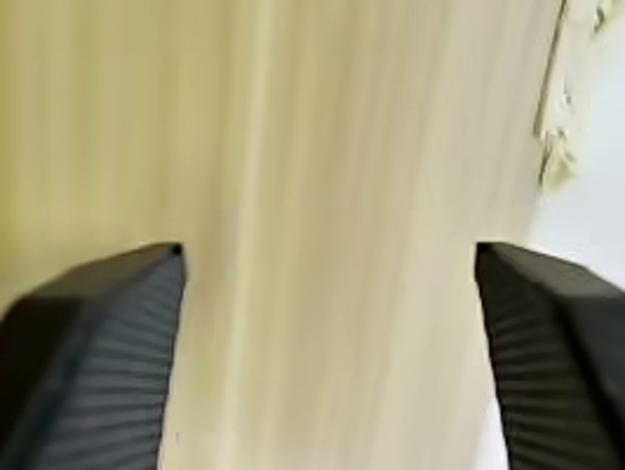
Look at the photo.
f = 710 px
Find the distance between the surface at (574, 283) and the surface at (64, 395). (in millimeters) A rough figure will do.
~55 millimetres

What's the distance to the surface at (64, 395) from the camera position? (in millimeters) A rough figure will do.
~63 millimetres

If I'm looking through this camera, how far away is the surface at (97, 215)? (in millimeters) A rough figure will do.
~118 millimetres

Which has the larger depth value, the surface at (623, 137) or the surface at (78, 327)?
The surface at (623, 137)

